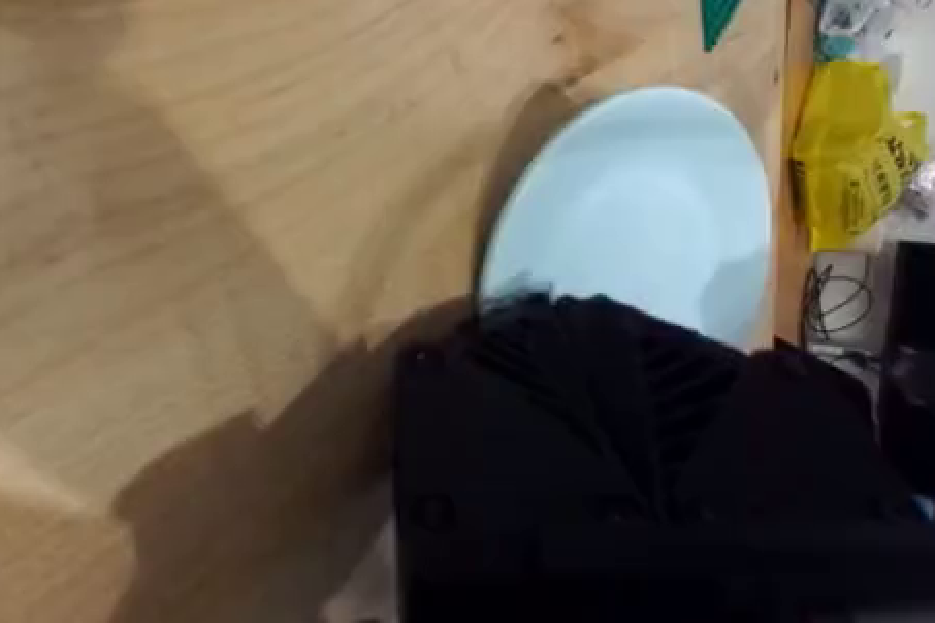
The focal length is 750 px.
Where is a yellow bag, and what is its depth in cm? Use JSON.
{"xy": [859, 145], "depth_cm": 149.7}
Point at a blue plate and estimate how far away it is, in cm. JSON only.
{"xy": [634, 221], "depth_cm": 20.5}
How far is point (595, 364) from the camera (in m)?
0.162
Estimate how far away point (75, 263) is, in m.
0.104
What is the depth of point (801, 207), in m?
1.649
